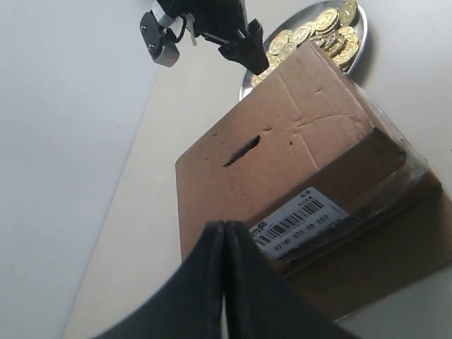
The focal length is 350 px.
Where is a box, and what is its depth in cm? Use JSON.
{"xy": [304, 162], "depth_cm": 25.3}
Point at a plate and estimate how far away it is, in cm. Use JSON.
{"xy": [308, 14], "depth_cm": 51.1}
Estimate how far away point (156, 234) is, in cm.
55.6
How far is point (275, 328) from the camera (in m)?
0.06
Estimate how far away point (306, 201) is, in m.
0.26
